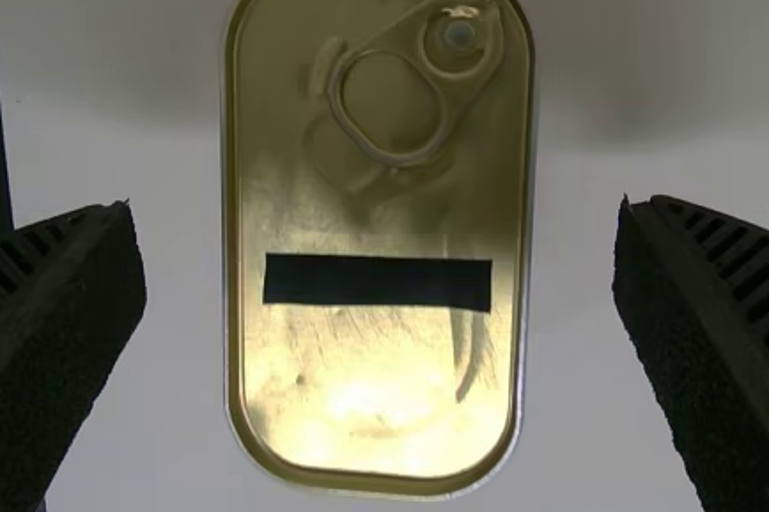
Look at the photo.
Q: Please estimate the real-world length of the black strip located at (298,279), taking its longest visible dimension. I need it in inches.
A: I make the black strip located at (298,279) about 1.7 inches.
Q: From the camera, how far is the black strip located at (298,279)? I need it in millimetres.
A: About 132 millimetres from the camera.
